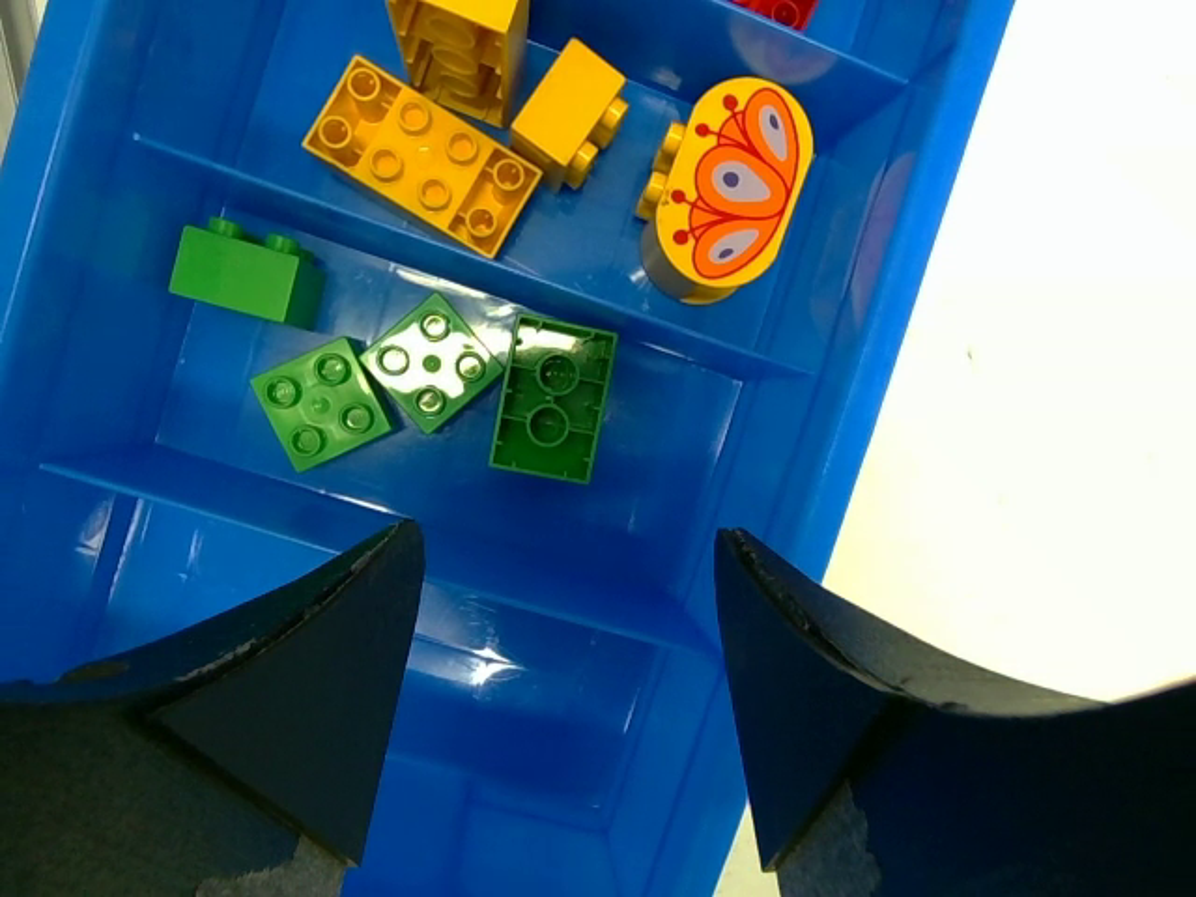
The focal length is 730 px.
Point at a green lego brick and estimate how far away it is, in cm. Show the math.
Position in the image: (563, 363)
Opposite edges: (502, 389), (603, 408)
Span in pixels = sqrt((603 - 502)**2 + (408 - 389)**2) = 103 px
Physical span ~ 3.2 cm
Depth = focal length * physical span / span in pixels = 730 * 3.2 / 103 = 22.7 cm
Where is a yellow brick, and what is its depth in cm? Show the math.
Position in the image: (380, 129)
Opposite edges: (329, 101), (516, 214)
Span in pixels = sqrt((516 - 329)**2 + (214 - 101)**2) = 218 px
Physical span ~ 6.2 cm
Depth = focal length * physical span / span in pixels = 730 * 6.2 / 218 = 20.8 cm
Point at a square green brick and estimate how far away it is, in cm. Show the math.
Position in the image: (322, 406)
Opposite edges: (273, 429), (368, 381)
Span in pixels = sqrt((368 - 273)**2 + (429 - 381)**2) = 106 px
Physical span ~ 3.2 cm
Depth = focal length * physical span / span in pixels = 730 * 3.2 / 106 = 22.0 cm
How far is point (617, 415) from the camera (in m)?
0.248
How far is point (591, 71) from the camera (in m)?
0.208
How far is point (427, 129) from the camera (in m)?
0.214
